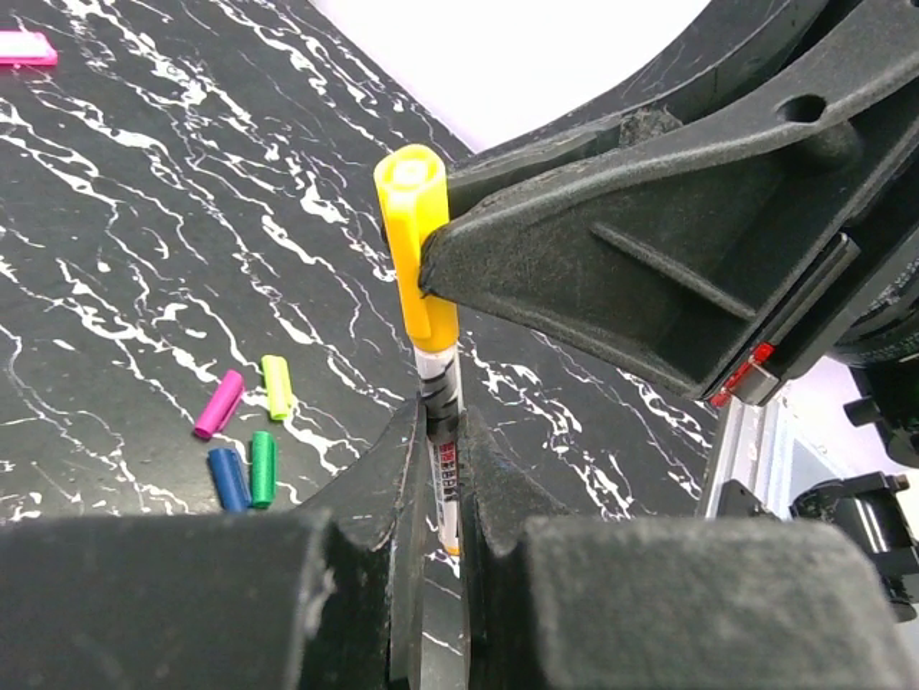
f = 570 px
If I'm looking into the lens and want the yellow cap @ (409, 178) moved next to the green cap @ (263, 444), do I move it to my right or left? Right
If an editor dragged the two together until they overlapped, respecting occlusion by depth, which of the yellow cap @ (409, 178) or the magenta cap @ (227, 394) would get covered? The magenta cap
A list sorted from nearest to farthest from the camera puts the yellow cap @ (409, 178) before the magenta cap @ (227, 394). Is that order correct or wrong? Correct
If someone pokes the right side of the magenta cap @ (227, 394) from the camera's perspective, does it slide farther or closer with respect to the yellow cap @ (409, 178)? Farther
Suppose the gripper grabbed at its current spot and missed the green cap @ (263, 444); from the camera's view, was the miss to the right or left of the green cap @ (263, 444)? Right
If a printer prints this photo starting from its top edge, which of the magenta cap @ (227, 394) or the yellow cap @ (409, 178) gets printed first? The yellow cap
